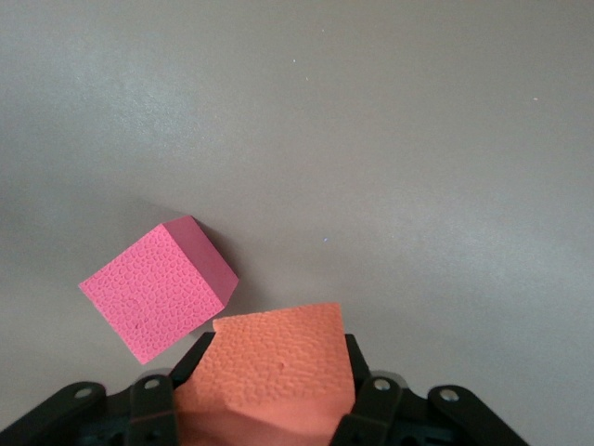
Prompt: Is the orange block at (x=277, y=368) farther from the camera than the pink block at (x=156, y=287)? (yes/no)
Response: no

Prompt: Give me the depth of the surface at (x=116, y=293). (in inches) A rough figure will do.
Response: approximately 8 in

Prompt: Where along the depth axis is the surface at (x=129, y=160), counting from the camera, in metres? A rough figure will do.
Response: approximately 0.25 m

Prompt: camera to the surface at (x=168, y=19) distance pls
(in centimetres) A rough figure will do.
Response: approximately 24 cm

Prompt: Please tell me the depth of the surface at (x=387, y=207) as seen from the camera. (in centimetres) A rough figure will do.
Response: approximately 26 cm

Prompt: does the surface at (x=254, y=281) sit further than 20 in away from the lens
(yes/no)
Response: no

